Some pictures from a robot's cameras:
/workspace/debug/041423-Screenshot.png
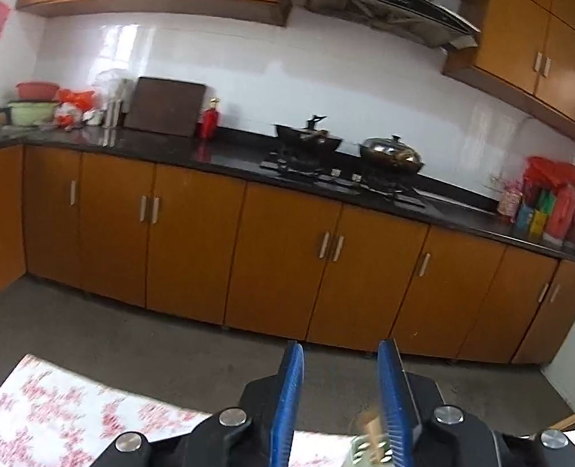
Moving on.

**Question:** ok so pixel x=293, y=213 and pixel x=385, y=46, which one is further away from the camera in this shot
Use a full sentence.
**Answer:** Looking at pixel x=293, y=213 and pixel x=385, y=46, the one further back is pixel x=385, y=46.

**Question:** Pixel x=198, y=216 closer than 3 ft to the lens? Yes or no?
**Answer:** No

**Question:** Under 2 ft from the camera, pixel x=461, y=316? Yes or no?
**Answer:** No

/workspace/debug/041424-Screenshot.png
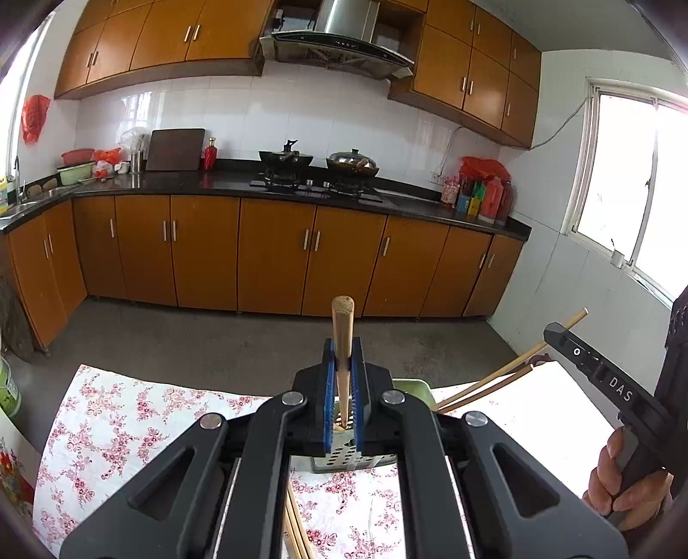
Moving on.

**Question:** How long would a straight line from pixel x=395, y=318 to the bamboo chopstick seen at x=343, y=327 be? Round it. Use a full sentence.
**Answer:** Between pixel x=395, y=318 and the bamboo chopstick seen at x=343, y=327, the distance is 6 ft.

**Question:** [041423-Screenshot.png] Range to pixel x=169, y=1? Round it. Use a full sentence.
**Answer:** The estimated depth of pixel x=169, y=1 from the camera is 5 ft.

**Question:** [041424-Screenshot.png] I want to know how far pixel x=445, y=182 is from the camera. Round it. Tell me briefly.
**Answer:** The depth of pixel x=445, y=182 is 6 ft.

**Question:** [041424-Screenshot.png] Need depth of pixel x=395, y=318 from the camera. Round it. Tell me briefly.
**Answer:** The range from the camera to pixel x=395, y=318 is 6 ft.

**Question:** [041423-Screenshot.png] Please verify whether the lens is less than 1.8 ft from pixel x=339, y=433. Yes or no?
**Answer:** No

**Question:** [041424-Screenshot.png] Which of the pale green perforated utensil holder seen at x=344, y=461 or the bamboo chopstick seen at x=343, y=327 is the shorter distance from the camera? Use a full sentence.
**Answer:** From the camera's viewpoint, the closer of the pale green perforated utensil holder seen at x=344, y=461 and the bamboo chopstick seen at x=343, y=327 is the bamboo chopstick.

